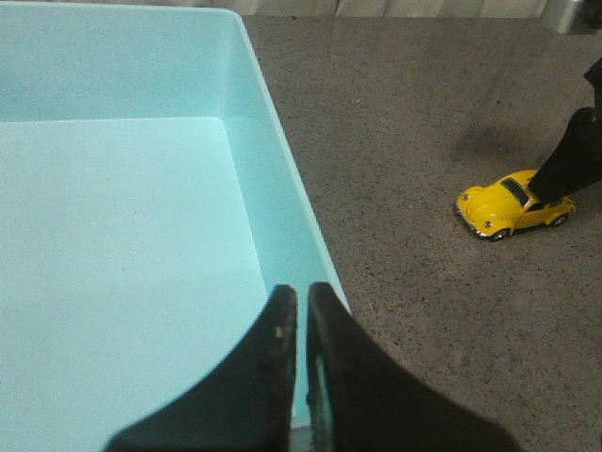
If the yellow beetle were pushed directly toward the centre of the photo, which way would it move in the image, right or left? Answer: Left.
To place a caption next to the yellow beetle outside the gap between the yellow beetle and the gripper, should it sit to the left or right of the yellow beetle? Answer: Right.
